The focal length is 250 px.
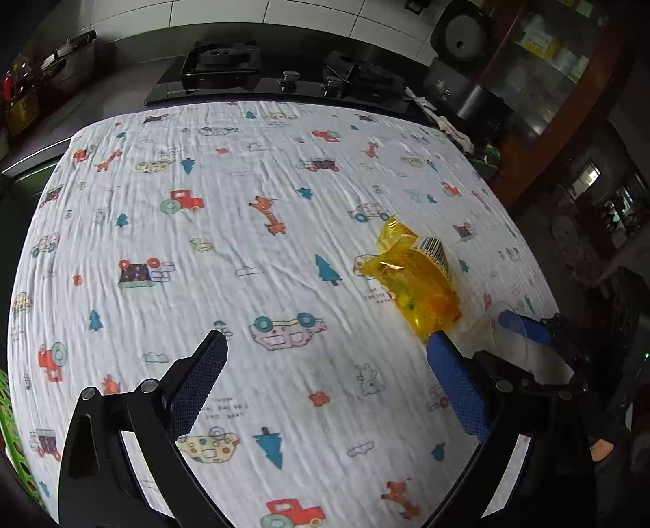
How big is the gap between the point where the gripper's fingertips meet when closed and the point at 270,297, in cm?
7.4

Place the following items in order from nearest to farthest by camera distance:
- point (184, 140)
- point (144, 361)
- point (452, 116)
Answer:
point (144, 361) < point (184, 140) < point (452, 116)

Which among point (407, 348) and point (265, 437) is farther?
point (407, 348)

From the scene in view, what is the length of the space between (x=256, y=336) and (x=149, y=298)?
91mm

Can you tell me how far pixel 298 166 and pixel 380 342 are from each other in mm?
213

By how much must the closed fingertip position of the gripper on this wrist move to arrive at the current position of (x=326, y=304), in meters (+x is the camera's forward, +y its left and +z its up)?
(0.069, 0.001, 0.001)

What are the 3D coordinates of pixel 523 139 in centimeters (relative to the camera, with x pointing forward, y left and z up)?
(65.2, -75.2, 46.9)

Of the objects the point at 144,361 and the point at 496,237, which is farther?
the point at 496,237

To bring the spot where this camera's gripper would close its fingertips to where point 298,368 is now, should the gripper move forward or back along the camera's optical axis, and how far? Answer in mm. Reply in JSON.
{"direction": "forward", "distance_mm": 37}

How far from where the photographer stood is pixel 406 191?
31.7cm

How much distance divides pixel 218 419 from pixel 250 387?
0.110 feet

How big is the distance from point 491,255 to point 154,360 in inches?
15.91

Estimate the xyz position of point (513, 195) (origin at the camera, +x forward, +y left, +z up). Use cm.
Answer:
(74.3, -71.1, 25.6)

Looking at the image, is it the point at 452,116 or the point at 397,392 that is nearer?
the point at 397,392

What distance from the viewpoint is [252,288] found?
0.19m

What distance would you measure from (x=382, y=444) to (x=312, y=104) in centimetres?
50.7

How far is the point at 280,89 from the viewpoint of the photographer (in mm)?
452

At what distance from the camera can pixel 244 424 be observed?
0.14 metres

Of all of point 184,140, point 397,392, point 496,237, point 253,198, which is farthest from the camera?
point 496,237

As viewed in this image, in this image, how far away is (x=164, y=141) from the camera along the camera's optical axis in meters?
0.25

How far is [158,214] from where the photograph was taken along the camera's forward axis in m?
0.20

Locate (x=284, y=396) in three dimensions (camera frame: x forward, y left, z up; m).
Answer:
(0.153, 0.030, -0.092)

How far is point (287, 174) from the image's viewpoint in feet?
0.88

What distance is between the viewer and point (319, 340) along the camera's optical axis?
182 millimetres

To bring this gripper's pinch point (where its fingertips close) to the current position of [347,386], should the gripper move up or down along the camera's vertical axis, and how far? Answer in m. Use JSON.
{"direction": "down", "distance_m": 0.057}

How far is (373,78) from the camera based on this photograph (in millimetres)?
579

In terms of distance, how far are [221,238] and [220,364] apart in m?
0.13
